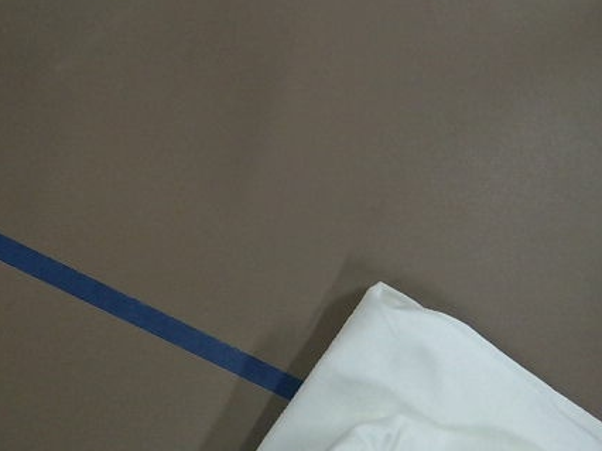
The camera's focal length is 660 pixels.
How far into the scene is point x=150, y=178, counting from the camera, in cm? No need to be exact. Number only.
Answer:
29
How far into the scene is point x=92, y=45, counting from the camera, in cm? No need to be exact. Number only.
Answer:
29
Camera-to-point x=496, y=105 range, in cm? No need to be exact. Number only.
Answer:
33
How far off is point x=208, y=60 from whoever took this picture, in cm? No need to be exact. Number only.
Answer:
30
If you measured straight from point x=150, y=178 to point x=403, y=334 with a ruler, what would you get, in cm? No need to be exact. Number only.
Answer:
13
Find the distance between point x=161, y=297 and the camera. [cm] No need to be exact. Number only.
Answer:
28
